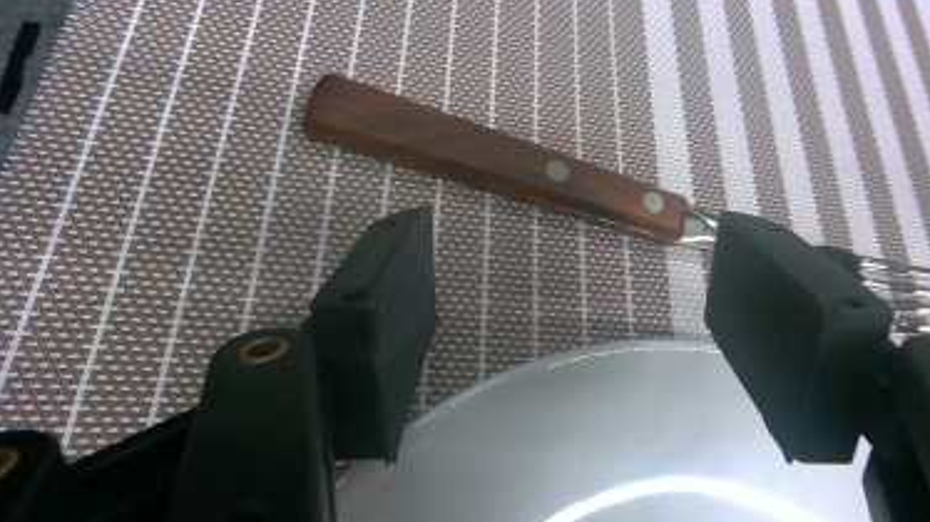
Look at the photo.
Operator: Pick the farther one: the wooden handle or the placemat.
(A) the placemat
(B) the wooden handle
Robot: (A) the placemat
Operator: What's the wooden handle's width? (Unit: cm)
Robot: 1.4 cm
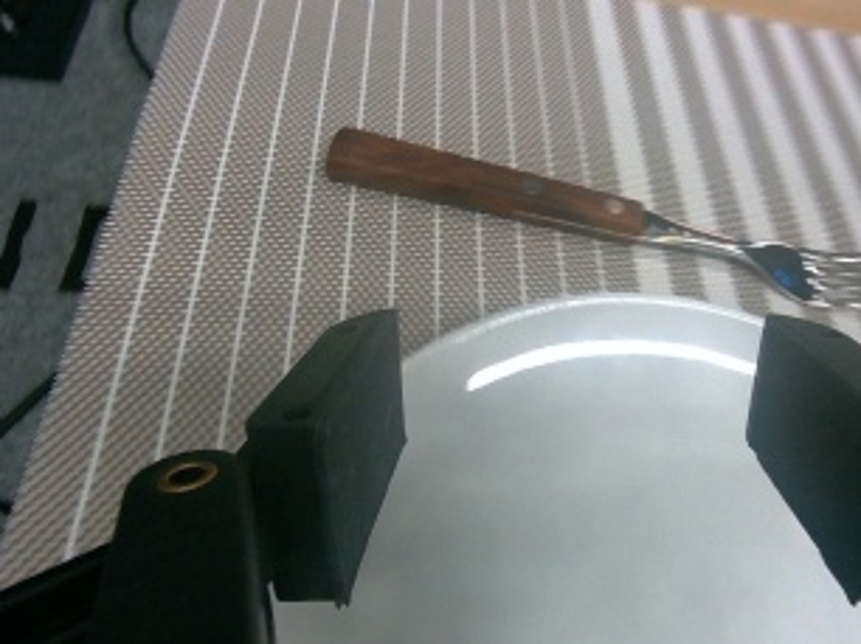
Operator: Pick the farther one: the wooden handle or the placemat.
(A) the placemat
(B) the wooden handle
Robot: (A) the placemat
